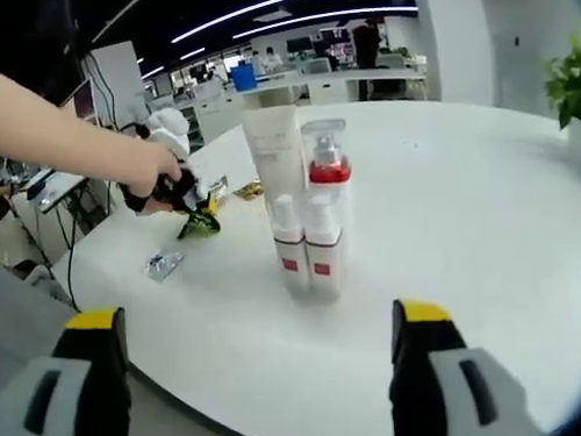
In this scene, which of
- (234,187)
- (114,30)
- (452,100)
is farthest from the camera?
(114,30)

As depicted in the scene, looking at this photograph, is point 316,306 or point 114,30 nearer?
point 316,306

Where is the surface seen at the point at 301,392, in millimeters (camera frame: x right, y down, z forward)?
(15, 149, 170)

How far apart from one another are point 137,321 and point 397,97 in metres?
3.009

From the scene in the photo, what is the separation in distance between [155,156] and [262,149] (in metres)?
0.128

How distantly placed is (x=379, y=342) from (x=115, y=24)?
4836 mm

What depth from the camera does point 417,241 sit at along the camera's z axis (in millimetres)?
288

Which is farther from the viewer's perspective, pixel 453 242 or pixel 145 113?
pixel 145 113

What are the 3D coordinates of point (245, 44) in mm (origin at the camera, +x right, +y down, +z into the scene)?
(-871, -3788, 4313)

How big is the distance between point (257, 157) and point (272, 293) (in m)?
0.150

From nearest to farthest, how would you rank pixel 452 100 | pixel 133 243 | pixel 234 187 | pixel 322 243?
pixel 322 243 < pixel 133 243 < pixel 234 187 < pixel 452 100

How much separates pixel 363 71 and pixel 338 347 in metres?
3.220

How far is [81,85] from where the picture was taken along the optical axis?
42.7 cm

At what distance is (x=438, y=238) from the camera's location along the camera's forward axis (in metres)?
0.281

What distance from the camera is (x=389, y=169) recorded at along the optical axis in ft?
1.481

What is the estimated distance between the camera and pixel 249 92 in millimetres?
2533

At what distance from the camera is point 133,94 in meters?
3.163

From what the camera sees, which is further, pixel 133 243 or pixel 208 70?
pixel 208 70

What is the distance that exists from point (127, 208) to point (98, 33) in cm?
426.8

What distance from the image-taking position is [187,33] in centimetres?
367.1

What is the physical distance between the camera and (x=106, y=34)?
237.1 centimetres

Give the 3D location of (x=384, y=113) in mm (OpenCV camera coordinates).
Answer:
(354, -372, 792)

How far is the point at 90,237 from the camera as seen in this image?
44.1 centimetres
